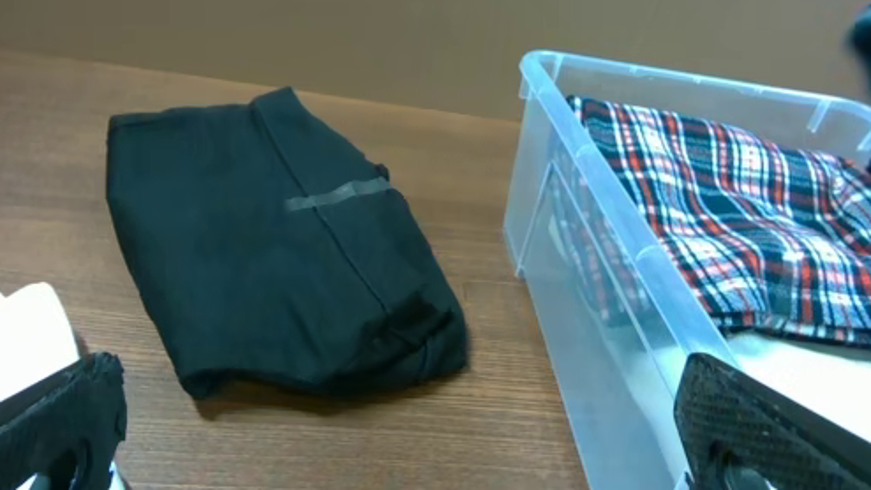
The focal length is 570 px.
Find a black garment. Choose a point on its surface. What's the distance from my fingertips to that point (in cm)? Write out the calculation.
Where the fingertips would meet: pixel (400, 381), depth ~ 9.5 cm
Black garment: pixel (300, 300), depth ~ 29.3 cm
Ahead = object depth - fingertip depth = 29.3 - 9.5 = 19.8 cm
Right of the fingertips ~ -5.3 cm
Down from the fingertips ~ 2.8 cm
Distance = sqrt(ahead**2 + right**2 + down**2) = sqrt(19.8**2 + (-5.3)**2 + 2.8**2) = 20.7 cm
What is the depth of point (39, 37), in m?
0.580
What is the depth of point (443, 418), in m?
0.291
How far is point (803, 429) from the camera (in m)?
0.067
